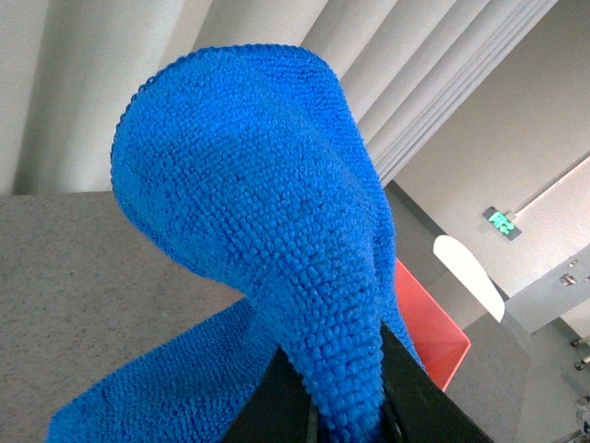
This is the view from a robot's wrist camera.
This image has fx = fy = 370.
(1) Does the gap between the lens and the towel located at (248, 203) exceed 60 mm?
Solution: Yes.
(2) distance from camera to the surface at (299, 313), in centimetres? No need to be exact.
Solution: Approx. 7 cm.
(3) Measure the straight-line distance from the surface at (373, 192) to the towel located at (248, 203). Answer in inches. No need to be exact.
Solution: Approx. 2 in.
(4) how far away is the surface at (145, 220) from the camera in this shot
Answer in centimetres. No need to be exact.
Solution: Approx. 10 cm.
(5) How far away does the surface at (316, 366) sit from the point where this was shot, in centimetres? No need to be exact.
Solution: Approx. 7 cm.
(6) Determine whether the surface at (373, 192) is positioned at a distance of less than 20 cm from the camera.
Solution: Yes.
